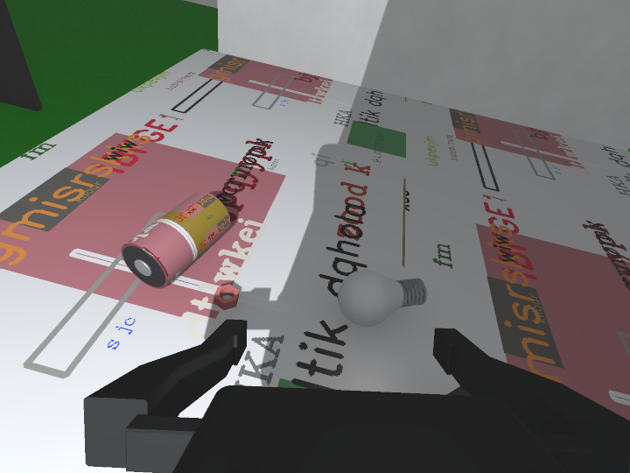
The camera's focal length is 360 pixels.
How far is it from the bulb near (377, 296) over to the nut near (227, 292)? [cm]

9.0 cm

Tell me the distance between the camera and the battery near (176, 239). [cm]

20.7 cm

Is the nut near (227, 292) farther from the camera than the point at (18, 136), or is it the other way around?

the point at (18, 136)

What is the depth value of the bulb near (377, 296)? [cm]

20.0 cm

